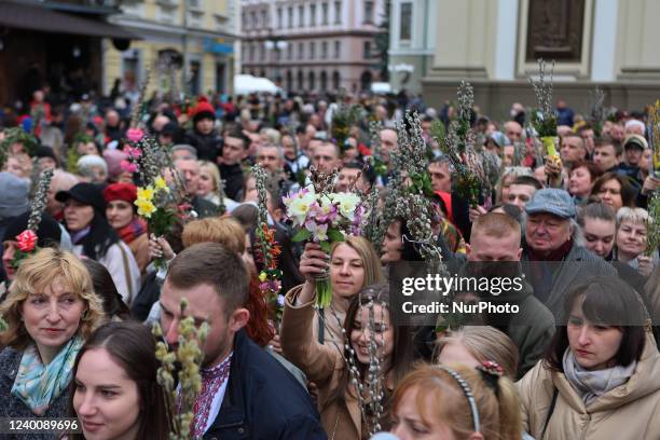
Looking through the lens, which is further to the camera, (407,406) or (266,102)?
(266,102)

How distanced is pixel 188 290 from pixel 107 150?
7269mm

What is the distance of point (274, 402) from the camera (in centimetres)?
280

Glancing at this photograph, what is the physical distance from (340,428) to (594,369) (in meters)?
1.13

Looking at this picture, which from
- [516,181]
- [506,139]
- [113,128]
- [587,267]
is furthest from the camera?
[113,128]

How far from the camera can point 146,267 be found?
20.6 feet

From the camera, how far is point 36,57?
27.5 meters

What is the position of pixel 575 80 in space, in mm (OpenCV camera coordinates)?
(5291, -3012, 17719)

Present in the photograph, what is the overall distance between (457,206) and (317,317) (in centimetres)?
243

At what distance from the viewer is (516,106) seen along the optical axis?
1586 cm

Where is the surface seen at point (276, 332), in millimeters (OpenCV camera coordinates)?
(-274, 579, 4219)

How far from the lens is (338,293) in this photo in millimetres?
4391

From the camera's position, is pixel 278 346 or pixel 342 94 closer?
pixel 278 346

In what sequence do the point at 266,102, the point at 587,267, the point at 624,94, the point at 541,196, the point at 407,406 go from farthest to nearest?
the point at 266,102
the point at 624,94
the point at 541,196
the point at 587,267
the point at 407,406

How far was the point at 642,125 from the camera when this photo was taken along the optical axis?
10594 mm

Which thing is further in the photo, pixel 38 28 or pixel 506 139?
pixel 38 28

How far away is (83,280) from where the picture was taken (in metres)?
3.75

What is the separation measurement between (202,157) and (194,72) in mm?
27098

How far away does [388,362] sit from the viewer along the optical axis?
12.1 feet

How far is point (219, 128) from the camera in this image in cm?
1396

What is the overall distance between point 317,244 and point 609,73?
1569 cm

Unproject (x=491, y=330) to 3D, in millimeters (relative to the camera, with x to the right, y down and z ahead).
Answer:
(670, 460, 3416)

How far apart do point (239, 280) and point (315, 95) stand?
36006 millimetres
